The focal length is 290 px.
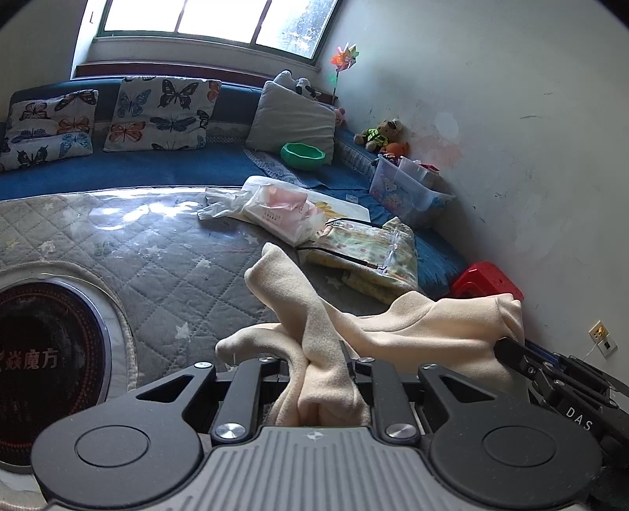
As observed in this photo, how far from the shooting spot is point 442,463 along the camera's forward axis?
0.153 feet

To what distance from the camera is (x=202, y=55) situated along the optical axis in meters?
1.702

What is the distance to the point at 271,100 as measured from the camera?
1605 millimetres

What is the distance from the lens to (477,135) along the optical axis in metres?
1.314

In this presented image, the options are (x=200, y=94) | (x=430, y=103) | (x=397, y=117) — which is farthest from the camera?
(x=397, y=117)

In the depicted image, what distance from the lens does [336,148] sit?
190.8cm

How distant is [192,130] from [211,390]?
5.670 feet

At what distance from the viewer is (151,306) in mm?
294

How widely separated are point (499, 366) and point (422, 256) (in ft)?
3.885

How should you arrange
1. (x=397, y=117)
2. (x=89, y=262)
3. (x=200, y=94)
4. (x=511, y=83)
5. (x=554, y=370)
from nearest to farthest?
(x=554, y=370)
(x=89, y=262)
(x=511, y=83)
(x=200, y=94)
(x=397, y=117)

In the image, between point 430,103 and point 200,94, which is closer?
point 200,94

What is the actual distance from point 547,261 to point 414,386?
1.507 meters

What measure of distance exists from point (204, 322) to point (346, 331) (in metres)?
0.188

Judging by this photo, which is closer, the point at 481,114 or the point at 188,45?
the point at 481,114

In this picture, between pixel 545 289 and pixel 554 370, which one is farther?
pixel 545 289

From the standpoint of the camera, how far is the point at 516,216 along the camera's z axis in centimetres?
121.9

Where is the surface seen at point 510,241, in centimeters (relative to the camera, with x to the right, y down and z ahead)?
(100.8, -17.9, 126.4)

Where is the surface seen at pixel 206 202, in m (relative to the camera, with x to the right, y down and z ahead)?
(-0.198, -0.134, 0.491)

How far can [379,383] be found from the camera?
0.087 m

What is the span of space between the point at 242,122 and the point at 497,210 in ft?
5.287

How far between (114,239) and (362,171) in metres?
1.634

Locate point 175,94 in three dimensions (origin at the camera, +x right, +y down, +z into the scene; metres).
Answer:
(-0.790, -1.019, 1.262)

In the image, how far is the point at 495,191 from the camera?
1.298m
